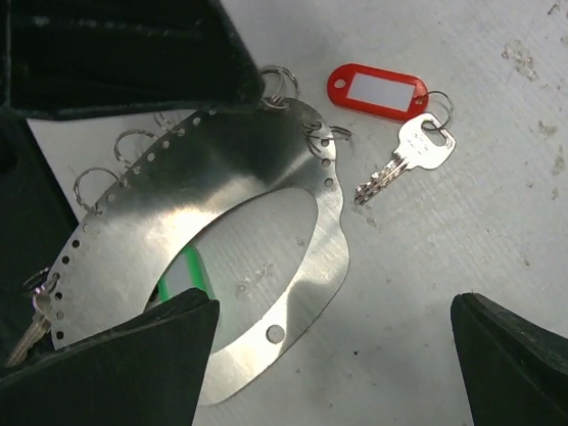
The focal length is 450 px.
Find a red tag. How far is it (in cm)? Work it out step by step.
Pixel: (387, 94)
Endpoints: (328, 81), (426, 103)
Size in the image = sqrt((426 - 328)**2 + (103 - 81)**2) = 100 px
Physical size ~ 4.8 cm
Distance from the camera = focal length * physical size / size in the image = 450 * 4.8 / 100 = 21.6 cm
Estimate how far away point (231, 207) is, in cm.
21.8
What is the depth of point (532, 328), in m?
0.105
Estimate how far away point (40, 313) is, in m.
0.226
